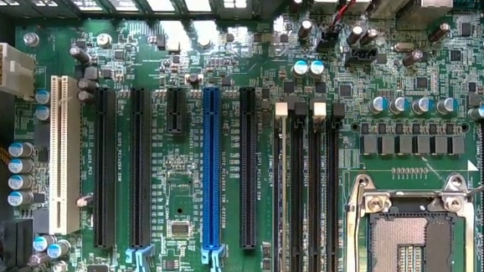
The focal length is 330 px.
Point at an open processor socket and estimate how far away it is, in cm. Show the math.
Position in the image: (409, 261)
Edges: (346, 256), (474, 255)
Apparent size = sqrt((474 - 346)**2 + (256 - 255)**2) = 128 px
True size ~ 7.7 cm
Depth = focal length * true size / apparent size = 330 * 7.7 / 128 = 19.9 cm
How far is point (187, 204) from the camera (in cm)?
19.2
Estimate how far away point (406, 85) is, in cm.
19.6
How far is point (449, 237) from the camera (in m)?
0.193
